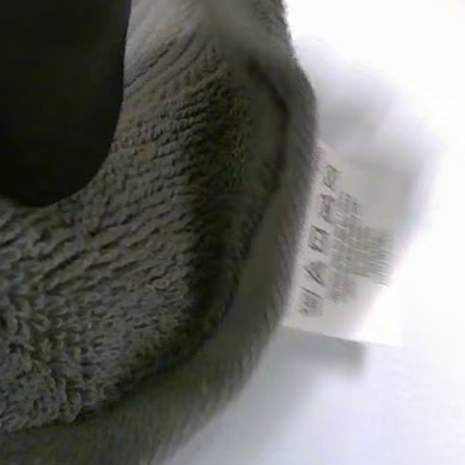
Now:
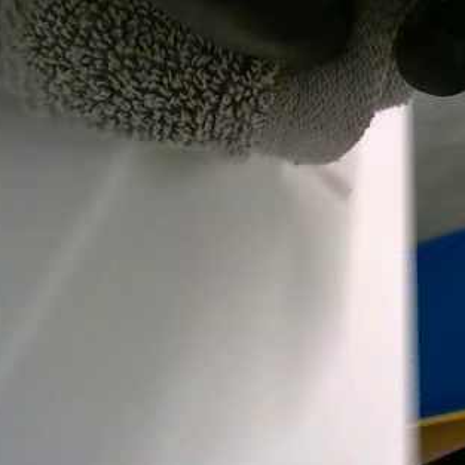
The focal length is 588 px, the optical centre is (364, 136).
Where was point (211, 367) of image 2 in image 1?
out of view
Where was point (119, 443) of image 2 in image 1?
out of view
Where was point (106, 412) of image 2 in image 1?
out of view
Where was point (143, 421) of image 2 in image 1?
out of view
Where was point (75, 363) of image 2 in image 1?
out of view
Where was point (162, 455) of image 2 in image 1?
out of view
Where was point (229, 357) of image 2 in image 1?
out of view
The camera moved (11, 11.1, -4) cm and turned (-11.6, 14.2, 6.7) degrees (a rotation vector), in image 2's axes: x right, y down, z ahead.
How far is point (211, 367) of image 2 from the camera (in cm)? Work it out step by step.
Match in image 1: out of view, so can't triangulate
Estimated depth ≈ 19.8 cm
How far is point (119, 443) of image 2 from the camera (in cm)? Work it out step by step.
Match in image 1: out of view, so can't triangulate
Estimated depth ≈ 16.8 cm
